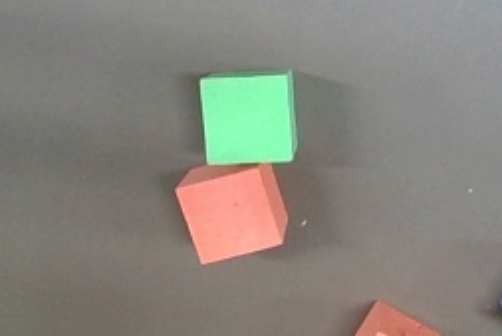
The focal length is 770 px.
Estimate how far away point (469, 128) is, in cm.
58.0
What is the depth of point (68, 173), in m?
0.600
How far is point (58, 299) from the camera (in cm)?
62.5
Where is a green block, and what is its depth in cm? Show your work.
Location: (249, 108)
Edge pixels: (202, 121), (293, 115)
Size in the image = sqrt((293 - 202)^2 + (121 - 115)^2) = 91 px
Actual size ≈ 6.3 cm
Depth = focal length * actual size / size in the image = 770 * 6.3 / 91 = 53.3 cm
